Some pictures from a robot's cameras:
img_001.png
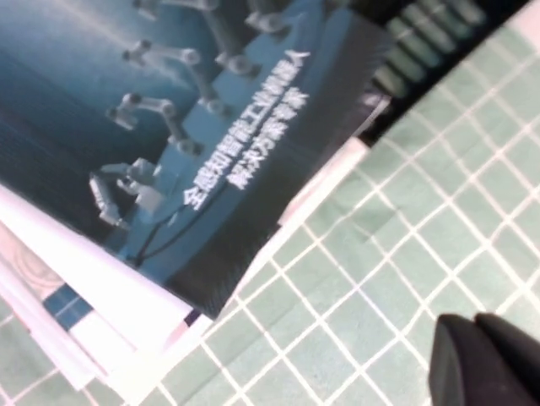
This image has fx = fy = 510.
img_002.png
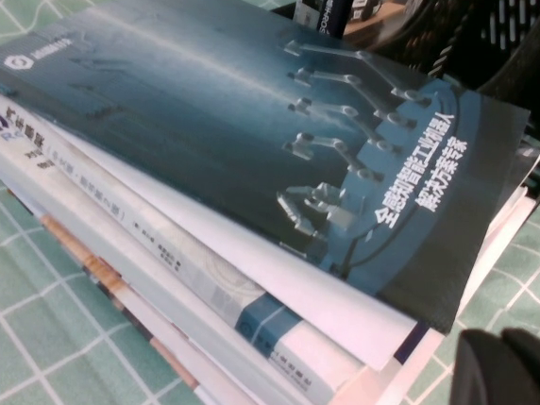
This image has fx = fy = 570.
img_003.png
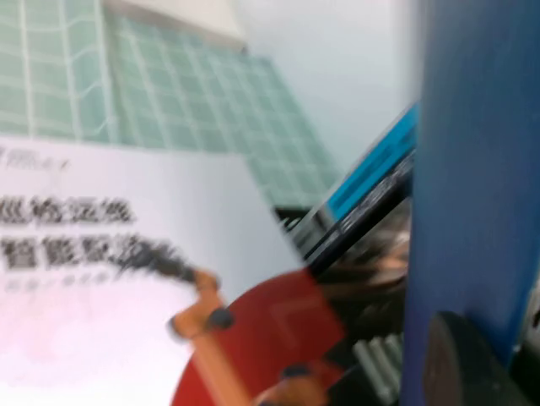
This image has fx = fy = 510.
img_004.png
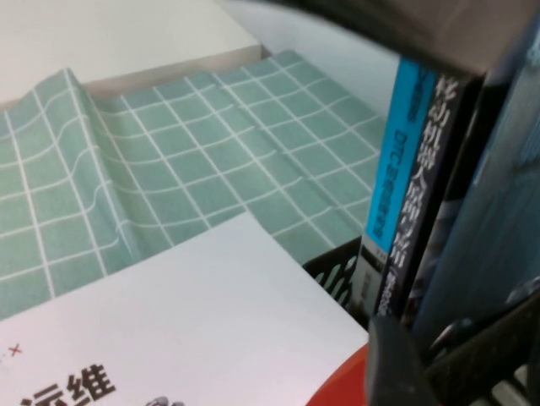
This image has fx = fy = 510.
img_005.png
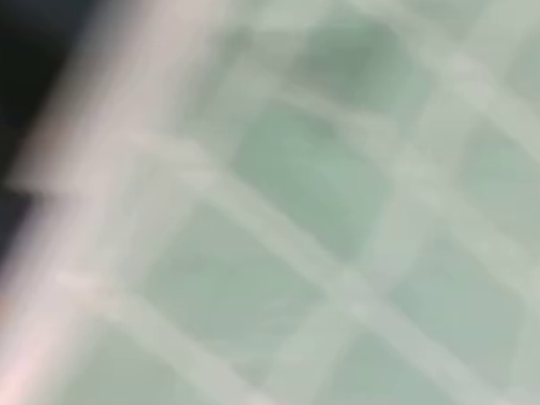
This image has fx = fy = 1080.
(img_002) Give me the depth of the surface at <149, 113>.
Maybe 31.6 cm.
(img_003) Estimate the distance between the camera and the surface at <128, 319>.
25.7 cm or so.
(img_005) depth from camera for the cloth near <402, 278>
I'd estimate 28.8 cm.
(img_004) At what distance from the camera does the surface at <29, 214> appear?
About 45.1 cm.
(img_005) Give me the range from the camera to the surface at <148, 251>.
Depth: 26.8 cm.
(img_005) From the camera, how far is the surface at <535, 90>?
Depth: 31.9 cm.
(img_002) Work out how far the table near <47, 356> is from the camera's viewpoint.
I'd say 31.4 cm.
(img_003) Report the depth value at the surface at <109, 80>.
The surface at <109, 80> sits about 55.3 cm away.
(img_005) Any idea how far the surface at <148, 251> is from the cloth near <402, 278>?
My estimate is 6.9 cm.
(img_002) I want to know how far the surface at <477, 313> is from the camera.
Estimated at 40.4 cm.
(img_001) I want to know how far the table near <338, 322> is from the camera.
Looks like 39.7 cm.
